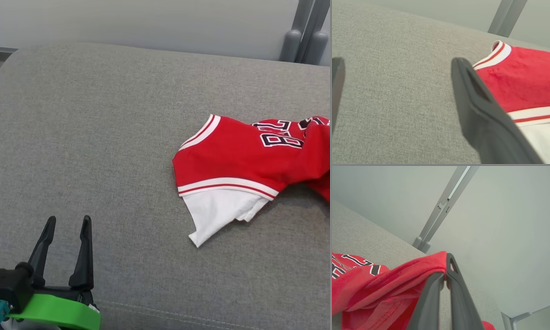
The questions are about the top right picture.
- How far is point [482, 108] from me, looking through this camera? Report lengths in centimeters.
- 8.5 cm
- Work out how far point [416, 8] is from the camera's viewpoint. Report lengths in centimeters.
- 81.4 cm
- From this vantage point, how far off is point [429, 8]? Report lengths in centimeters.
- 82.0 cm
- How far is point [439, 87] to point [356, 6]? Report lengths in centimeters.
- 24.9 cm
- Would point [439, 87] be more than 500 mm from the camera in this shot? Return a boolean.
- false
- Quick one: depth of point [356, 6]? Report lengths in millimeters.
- 467 mm
